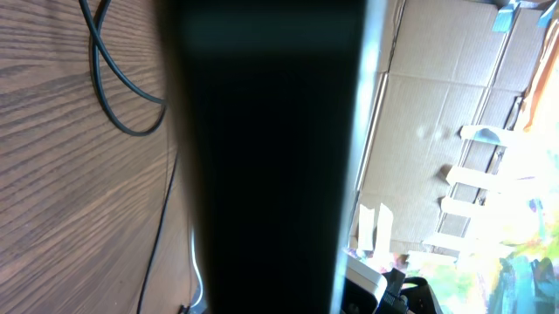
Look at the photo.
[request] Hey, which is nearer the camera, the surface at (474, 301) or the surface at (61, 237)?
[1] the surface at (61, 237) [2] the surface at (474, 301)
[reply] 1
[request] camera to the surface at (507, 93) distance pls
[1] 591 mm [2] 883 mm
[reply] 2
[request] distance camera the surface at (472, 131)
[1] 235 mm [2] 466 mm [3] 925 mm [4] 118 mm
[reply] 3
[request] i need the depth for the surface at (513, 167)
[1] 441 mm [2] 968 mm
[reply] 2
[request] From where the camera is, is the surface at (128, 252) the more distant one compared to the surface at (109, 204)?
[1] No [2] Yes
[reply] 2
